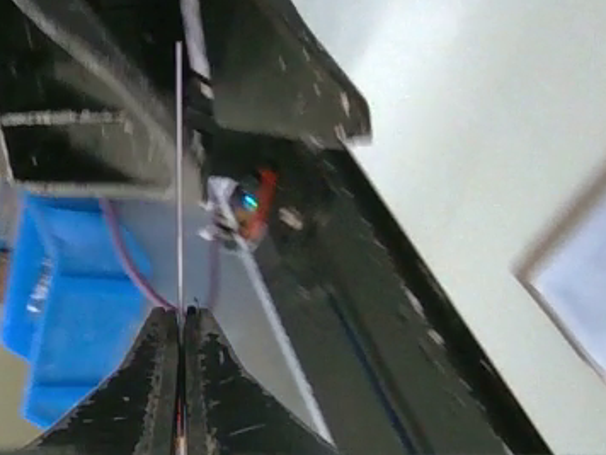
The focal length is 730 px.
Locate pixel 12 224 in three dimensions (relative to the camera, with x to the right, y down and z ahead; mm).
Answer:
(-382, -5, 918)

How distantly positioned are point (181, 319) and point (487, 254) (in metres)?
0.30

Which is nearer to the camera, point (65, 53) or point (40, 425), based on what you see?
point (65, 53)

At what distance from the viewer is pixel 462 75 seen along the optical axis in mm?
438

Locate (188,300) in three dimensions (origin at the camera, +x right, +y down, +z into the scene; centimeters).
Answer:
(-11.4, 7.1, 70.5)

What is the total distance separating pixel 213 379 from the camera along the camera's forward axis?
10.1cm

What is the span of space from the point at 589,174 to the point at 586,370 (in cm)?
9.1

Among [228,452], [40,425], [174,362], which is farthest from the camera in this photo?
[40,425]

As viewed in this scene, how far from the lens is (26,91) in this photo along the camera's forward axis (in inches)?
8.76

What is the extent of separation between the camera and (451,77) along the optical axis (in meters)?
0.45

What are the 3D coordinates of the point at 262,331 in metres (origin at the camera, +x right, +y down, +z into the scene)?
(-0.034, 0.082, 0.583)

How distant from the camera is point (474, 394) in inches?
16.17

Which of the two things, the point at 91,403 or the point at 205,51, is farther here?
the point at 205,51

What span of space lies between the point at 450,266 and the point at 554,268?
74 mm

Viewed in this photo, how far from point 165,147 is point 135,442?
12.4cm

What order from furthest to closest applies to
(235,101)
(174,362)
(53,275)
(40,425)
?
1. (40,425)
2. (53,275)
3. (235,101)
4. (174,362)

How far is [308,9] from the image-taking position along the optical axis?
1.891 ft

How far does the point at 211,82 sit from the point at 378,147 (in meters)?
0.23

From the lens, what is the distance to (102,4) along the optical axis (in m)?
0.25

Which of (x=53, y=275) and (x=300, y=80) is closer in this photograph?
(x=300, y=80)

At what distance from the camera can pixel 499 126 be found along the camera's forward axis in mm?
412

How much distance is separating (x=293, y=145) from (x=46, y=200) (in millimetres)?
393

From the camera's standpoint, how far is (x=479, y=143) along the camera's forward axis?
42.3cm
